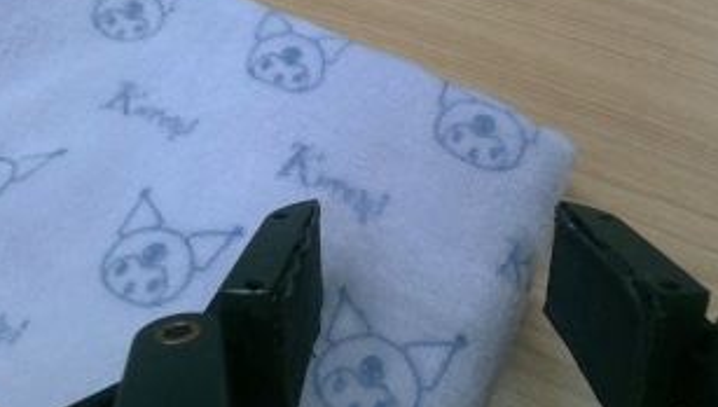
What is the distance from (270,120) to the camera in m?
0.124

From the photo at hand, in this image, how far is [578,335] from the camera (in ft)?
0.276

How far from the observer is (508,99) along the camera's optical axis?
6.10 inches

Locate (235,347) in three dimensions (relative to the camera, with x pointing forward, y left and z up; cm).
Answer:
(6.6, 1.6, -1.8)

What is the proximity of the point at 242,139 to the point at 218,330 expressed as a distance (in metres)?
0.066

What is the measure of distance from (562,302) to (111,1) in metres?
0.143

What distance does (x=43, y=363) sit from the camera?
102 mm

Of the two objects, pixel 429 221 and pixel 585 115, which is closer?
pixel 429 221

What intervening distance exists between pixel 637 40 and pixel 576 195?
0.221 ft

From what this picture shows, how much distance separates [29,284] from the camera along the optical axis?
110 mm

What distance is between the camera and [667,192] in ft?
0.435

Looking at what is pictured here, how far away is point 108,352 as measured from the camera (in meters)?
0.102

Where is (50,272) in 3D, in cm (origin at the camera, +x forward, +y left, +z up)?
(11.1, 6.5, -1.5)

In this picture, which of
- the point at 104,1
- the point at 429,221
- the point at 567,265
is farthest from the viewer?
the point at 104,1

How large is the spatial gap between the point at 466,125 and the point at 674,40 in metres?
0.098

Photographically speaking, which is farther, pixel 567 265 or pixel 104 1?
pixel 104 1

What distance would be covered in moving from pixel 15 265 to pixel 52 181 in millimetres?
21

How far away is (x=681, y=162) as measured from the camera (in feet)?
0.449

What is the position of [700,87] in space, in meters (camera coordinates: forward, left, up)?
(0.150, -0.106, 0.036)

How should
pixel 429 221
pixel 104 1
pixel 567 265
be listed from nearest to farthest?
pixel 567 265 < pixel 429 221 < pixel 104 1

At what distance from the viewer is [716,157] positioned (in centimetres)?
13.7

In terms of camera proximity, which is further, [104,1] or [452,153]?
[104,1]
